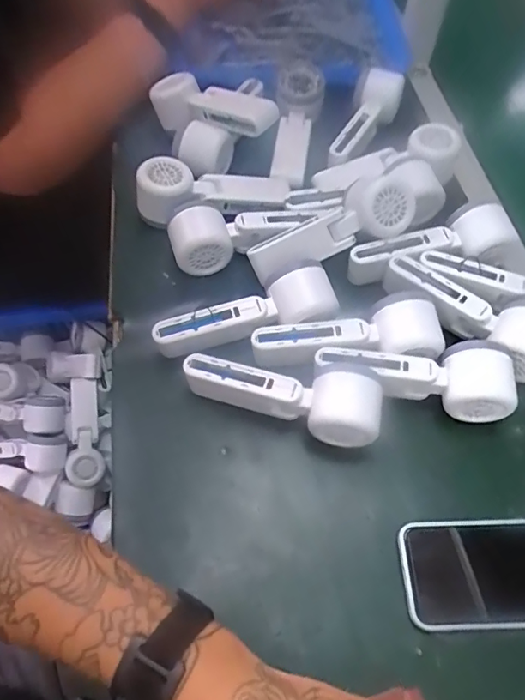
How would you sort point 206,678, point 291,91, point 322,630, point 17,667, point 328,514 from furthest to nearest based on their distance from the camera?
point 291,91 > point 17,667 > point 328,514 > point 322,630 > point 206,678

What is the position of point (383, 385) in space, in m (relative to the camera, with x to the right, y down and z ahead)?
(0.101, 0.030, 0.430)

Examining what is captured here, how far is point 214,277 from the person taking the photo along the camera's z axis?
1.723 ft

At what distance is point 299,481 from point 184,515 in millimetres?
97

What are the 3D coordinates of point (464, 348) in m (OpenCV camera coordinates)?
(0.173, -0.001, 0.440)

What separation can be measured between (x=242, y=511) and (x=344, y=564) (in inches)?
3.46

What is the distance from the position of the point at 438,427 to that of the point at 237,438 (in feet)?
0.573

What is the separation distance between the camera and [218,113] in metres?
0.535

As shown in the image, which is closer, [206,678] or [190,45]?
[206,678]

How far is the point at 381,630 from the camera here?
36.7 cm

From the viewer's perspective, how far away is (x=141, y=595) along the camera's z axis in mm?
307

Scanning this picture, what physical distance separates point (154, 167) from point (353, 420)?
30.8cm

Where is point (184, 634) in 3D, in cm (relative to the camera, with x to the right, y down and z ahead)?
(-4.5, 16.3, 29.5)

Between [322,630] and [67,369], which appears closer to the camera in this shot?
[322,630]

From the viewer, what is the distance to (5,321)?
2.716 feet

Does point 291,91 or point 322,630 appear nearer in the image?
point 322,630

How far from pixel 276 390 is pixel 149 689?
0.712 feet

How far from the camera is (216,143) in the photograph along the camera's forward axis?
540 millimetres

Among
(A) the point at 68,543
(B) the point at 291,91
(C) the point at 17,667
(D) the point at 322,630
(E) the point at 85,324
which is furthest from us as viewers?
(E) the point at 85,324

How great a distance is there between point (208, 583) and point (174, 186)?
355 millimetres

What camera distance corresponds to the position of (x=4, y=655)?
45.5 centimetres

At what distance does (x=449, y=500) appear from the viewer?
1.344ft

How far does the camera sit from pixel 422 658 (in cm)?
35.9
